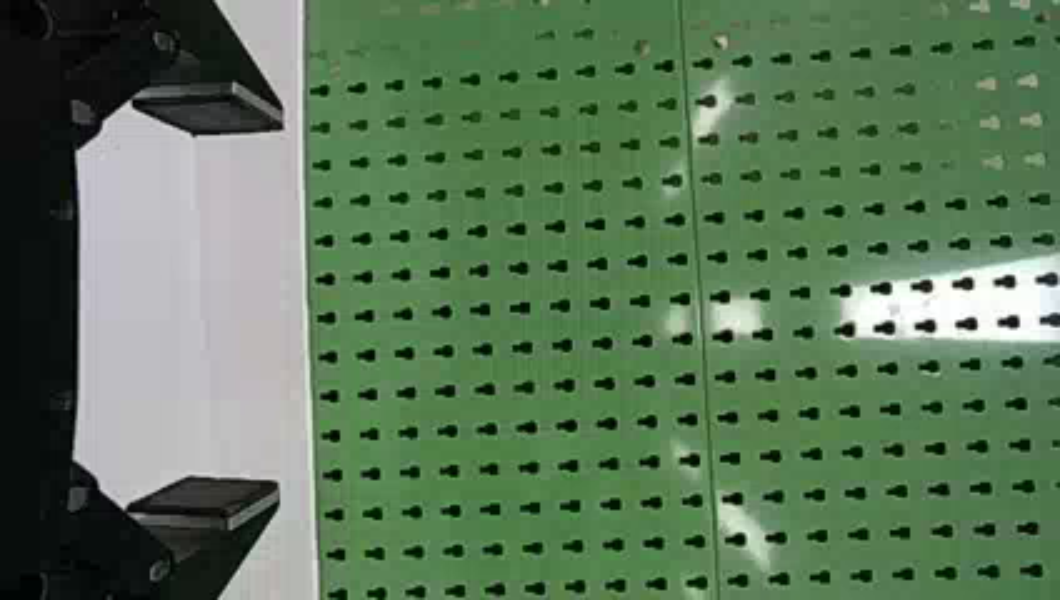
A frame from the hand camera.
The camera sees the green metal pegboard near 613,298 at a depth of 677 mm.
